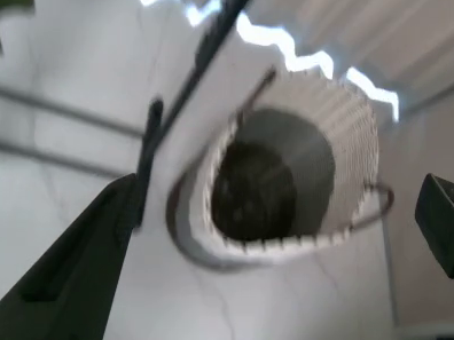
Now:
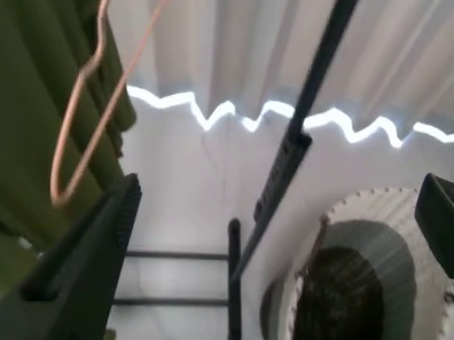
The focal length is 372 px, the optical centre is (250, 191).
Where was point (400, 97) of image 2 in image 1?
[344, 36]
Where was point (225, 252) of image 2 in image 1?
[141, 130]
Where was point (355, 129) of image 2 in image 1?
[298, 55]
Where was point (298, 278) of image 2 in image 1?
[234, 121]
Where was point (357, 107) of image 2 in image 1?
[304, 30]
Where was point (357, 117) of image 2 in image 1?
[302, 41]
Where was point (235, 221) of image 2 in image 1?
[159, 103]
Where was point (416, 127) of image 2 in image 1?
[350, 73]
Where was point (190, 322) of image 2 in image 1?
[88, 190]
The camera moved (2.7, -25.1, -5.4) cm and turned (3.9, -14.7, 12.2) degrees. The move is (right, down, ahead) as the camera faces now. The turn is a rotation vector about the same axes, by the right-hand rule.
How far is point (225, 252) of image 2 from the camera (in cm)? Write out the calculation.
Same point in image 1: (141, 130)
Lens distortion: small
Without the rotation = (141, 130) rotated by (-3.9, 14.7, -12.2) degrees = (232, 171)
Shift in y = 171 - 252 = -81 px
Pixels from centre = 171 - 191 = -20 px
Depth = (focal length × move down - pixels from centre × move ahead) / shift = (372 × (-25.1) - (-20) × (-5.4)) / (-81) = (-9337.2 - 108) / (-81) = -9445.2 / (-81) = 116.6 cm
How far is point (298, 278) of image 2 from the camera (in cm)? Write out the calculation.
Same point in image 1: (234, 121)
Lens distortion: small
Without the rotation = (234, 121) rotated by (-3.9, 14.7, -12.2) degrees = (318, 141)
Shift in y = 141 - 278 = -137 px
Pixels from centre = 141 - 191 = -50 px
Depth = (focal length × move down - pixels from centre × move ahead) / shift = (372 × (-25.1) - (-50) × (-5.4)) / (-137) = (-9337.2 - 270) / (-137) = -9607.2 / (-137) = 70.1 cm
